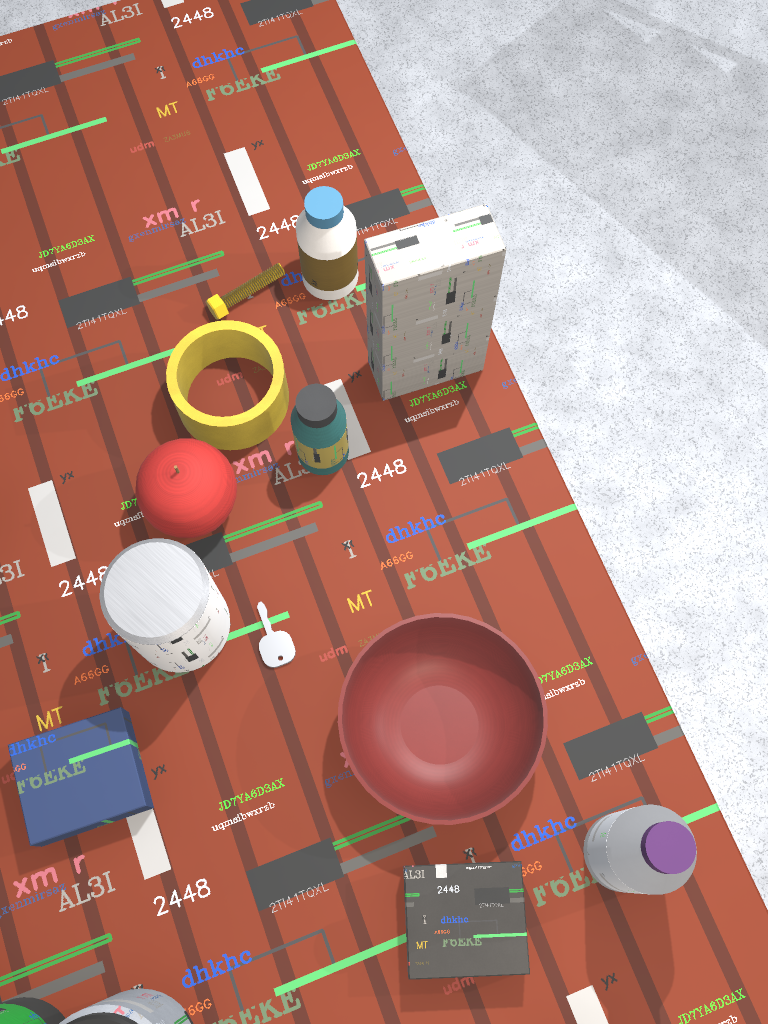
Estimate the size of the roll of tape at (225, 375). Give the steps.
Physical span ≈ 10.3 cm
Edge pixels: (205, 324), (253, 445)
Span in pixels = √((253 − 205)² + (445 − 324)²) = 130 px
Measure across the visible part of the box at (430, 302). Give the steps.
Physical span ≈ 10.6 cm
Edge pixels: (367, 321), (499, 283)
Span in pixels = √((499 − 367)² + (321 − 283)²) = 137 px
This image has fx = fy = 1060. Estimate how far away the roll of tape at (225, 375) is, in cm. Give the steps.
Distance from the camera = focal length × physical span / span in pixels = 1060 × 10.3 / 130 = 84.0 cm
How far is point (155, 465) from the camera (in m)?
0.785
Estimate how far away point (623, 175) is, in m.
1.707
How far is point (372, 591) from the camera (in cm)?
82.3
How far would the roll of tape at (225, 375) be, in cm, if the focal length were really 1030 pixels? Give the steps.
Distance from the camera = focal length × physical span / span in pixels = 1030 × 10.3 / 130 = 81.6 cm
